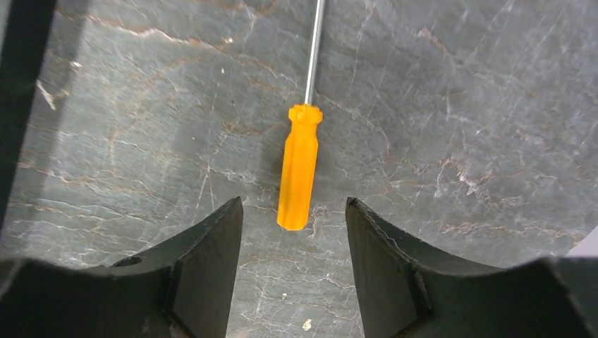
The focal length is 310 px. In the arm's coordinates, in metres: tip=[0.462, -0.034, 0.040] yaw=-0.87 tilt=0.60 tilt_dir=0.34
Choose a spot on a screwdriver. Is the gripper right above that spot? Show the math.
Screwdriver: at (293, 200)
Where the gripper would land: (289, 194)
Gap right in the picture ≈ 0.002 m
Gap up in the picture ≈ -0.004 m
Picture right, in the arm's axes = (cos(yaw), sin(yaw)) = (cos(-0.87), sin(-0.87)) = (0.645, -0.764)
Picture up, in the arm's axes = (-sin(yaw), cos(yaw)) = (0.764, 0.645)
Move = gap right × picture right + gap up × picture up = 0.002 × (0.645, -0.764) + (-0.004) × (0.764, 0.645) = (-0.002, -0.004) m
Target = tip + move = (0.462, -0.034) + (-0.002, -0.004) = (0.460, -0.038) m
Length of the move = √((-0.002)² + (-0.004)²) = 0.004 m
Lined up (within 0.02 m)? 0.004 < 0.02, so yes
